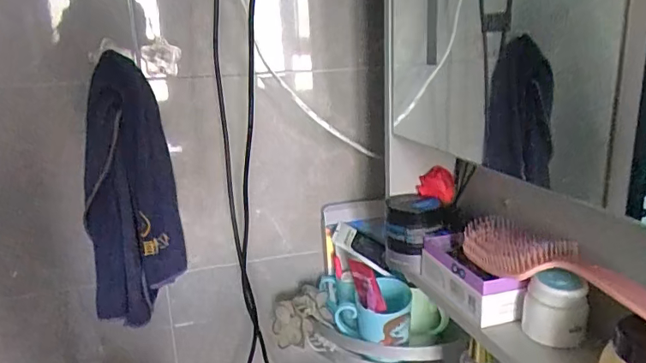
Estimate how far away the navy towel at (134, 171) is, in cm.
70.6
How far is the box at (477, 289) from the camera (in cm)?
54.4
